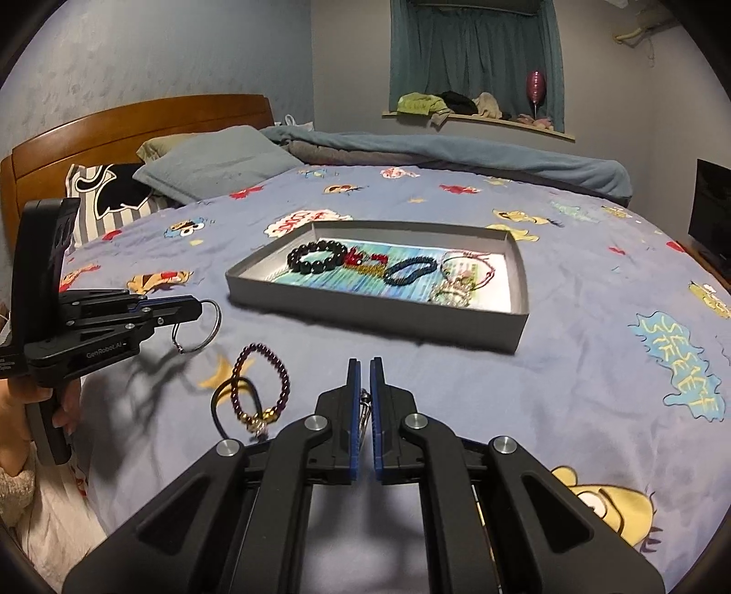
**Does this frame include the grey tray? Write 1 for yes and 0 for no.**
1

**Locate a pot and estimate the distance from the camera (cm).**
not in frame

